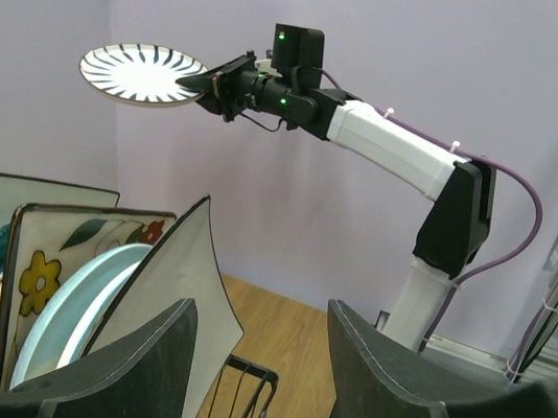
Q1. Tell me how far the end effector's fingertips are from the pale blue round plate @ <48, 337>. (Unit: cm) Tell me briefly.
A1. My estimate: 19.8 centimeters.

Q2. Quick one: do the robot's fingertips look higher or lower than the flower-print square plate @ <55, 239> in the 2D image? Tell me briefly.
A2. In the 2D image, the robot's fingertips appear lower than the flower-print square plate @ <55, 239>.

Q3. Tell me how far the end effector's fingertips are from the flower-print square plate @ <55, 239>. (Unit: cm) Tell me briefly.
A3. My estimate: 22.0 centimeters.

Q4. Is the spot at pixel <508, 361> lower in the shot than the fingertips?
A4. Yes.

